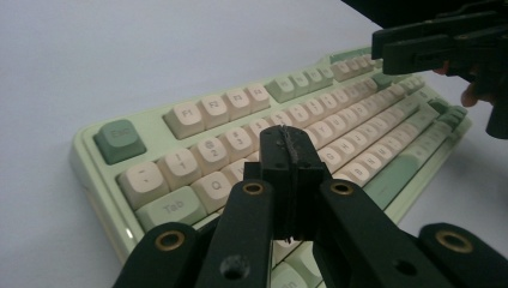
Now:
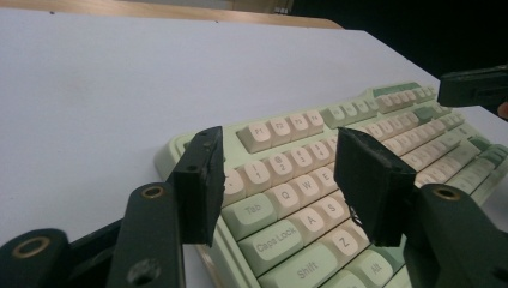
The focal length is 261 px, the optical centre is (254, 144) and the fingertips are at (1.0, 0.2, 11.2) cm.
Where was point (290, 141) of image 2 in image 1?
[229, 120]
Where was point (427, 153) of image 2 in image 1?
[384, 121]
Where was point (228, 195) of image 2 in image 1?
[142, 193]
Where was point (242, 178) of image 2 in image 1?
[162, 171]
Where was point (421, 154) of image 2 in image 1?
[377, 123]
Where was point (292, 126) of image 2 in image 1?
[230, 104]
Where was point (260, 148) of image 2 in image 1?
[191, 132]
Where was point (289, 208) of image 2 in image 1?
[220, 200]
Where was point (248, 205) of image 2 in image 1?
[167, 203]
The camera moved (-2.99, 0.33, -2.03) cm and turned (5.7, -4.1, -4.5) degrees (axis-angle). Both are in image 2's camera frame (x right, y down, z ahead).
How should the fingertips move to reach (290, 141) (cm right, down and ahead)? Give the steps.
Match in image 1: (229, 120)
Lens distortion: small
With the camera's turn undone = (229, 120) rotated by (-5.7, 4.1, 4.5) degrees = (249, 145)
Disparity in x = 249 - 290 = -41 px
Pixels from centre = 249 - 254 = -5 px
Depth = (focal length · move right - pixels from centre · move ahead) / disparity = (261 · (-2.99) - (-5) · (-2.03)) / (-41) = (-780.39 - 10.15) / (-41) = -790.54 / (-41) = 19.3 cm
Right of the camera = (x - centre x) · depth / focal length = (290 - 254) · 19.3 / 261 = 2.7 cm
Down from the camera = (y - centre y) · depth / focal length = (141 - 144) · 19.3 / 261 = -0.2 cm
Offset = (right, down, depth) - fingertips = (2.7, -0.2, 19.3) - (1.0, 0.2, 11.2) = (1.7, -0.4, 8.1) cm
Would the fingertips close on that exact spot? no
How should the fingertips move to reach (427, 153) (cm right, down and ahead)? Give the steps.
Match in image 1: (384, 121)
Lens distortion: small
With the camera's turn undone = (384, 121) rotated by (-5.7, 4.1, 4.5) degrees = (408, 158)
Disparity in x = 408 - 427 = -19 px
Pixels from centre = 408 - 254 = 154 px
Depth = (focal length · move right - pixels from centre · move ahead) / disparity = (261 · (-2.99) - 154 · (-2.03)) / (-19) = (-780.39 - (-312.62)) / (-19) = -467.77 / (-19) = 24.6 cm
Right of the camera ≈ 16.5 cm
Down from the camera ≈ 0.8 cm
Offset = (right, down, depth) - fingertips = (16.5, 0.8, 24.6) - (1.0, 0.2, 11.2) = (15.5, 0.6, 13.4) cm
Would the fingertips close on that exact spot? no
